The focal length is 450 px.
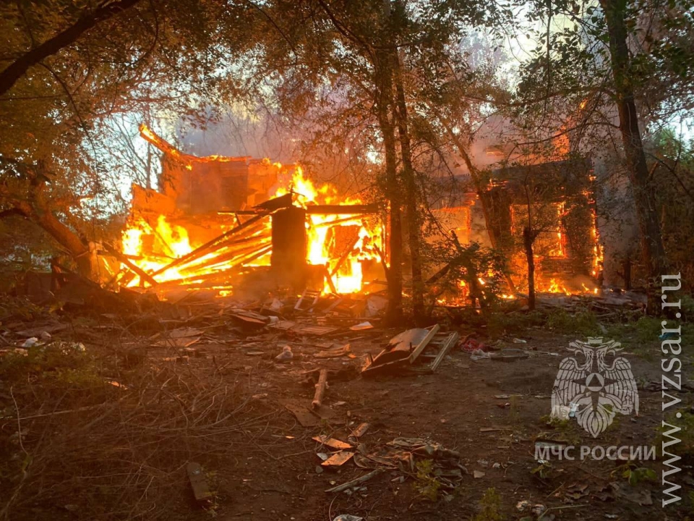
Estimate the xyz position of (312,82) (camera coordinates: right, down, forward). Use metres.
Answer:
(-0.68, -3.51, 8.95)

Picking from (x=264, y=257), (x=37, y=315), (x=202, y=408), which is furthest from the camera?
(x=264, y=257)

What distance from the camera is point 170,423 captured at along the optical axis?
15.1 ft

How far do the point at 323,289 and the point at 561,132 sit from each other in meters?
8.73

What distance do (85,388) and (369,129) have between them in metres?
6.54

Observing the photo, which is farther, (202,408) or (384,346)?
(384,346)

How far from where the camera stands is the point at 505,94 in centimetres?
1273

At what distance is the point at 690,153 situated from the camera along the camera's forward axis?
1056 cm

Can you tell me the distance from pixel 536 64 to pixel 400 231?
4.50m

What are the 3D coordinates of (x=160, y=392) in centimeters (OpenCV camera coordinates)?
(-209, 148, 510)

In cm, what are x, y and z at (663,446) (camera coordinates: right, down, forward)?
(278, 164, 400)

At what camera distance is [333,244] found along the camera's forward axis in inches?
725

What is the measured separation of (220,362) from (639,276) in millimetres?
16288

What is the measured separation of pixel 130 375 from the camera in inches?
220

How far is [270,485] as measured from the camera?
4098 mm

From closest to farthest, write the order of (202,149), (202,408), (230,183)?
1. (202,408)
2. (230,183)
3. (202,149)

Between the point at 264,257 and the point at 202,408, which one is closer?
the point at 202,408

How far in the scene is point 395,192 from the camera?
972 cm

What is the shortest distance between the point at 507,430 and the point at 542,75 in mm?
6007

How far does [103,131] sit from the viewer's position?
27.7 feet

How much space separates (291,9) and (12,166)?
3.89 m

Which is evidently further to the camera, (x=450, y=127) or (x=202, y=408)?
(x=450, y=127)

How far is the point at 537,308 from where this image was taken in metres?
11.8
